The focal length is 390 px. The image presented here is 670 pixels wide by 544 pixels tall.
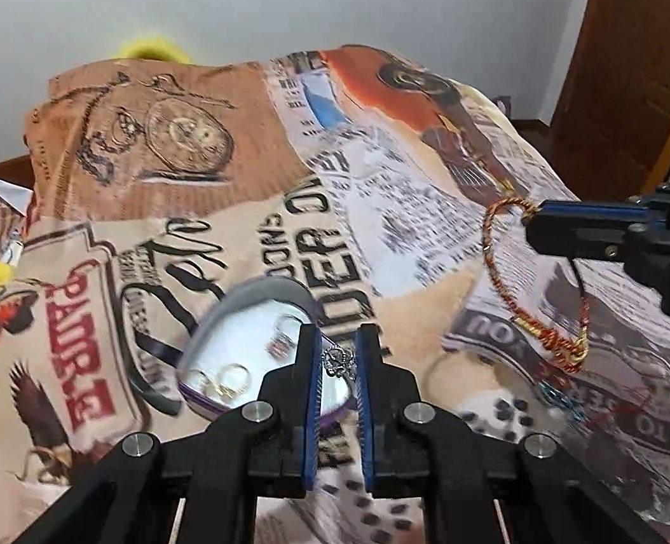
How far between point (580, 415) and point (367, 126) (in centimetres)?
43.6

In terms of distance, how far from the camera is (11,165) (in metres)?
0.571

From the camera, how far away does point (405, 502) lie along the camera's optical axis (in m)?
0.178

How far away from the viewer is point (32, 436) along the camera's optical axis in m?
0.177

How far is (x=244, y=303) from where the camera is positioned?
0.809 feet

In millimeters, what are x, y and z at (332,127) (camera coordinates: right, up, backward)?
(-5, 225, -580)

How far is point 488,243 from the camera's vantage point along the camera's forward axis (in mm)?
295

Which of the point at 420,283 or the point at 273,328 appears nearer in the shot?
the point at 273,328

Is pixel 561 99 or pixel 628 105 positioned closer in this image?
pixel 628 105

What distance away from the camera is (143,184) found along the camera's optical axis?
0.412m

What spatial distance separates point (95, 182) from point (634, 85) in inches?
83.29

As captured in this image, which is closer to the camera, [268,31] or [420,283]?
[420,283]

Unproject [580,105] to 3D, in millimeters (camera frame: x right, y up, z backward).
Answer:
(1334, 873, -1671)

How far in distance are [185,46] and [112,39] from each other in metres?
0.261

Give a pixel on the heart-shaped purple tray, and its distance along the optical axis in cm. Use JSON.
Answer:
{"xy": [239, 303], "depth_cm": 24.5}

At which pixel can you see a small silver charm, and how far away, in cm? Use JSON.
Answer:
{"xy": [339, 361], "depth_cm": 22.5}

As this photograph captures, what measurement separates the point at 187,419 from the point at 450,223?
260mm

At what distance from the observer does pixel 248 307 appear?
0.808ft

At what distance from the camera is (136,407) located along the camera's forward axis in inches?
8.05
